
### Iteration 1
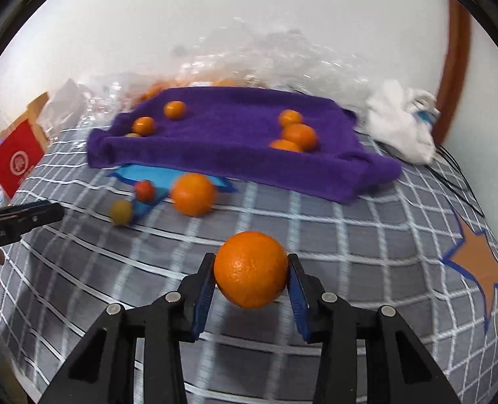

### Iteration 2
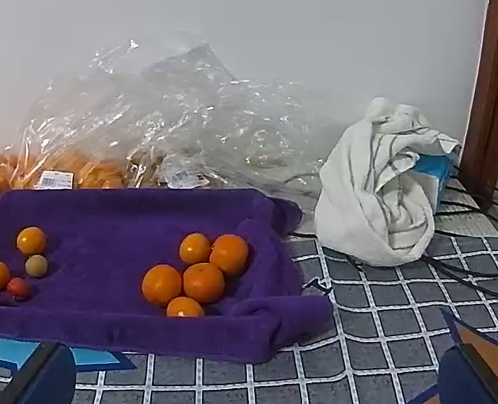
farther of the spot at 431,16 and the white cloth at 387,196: The spot at 431,16
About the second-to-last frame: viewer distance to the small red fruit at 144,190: 0.179 m
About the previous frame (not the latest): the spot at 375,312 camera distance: 0.065 m
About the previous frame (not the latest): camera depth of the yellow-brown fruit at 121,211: 0.160 m
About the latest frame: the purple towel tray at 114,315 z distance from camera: 0.377 m
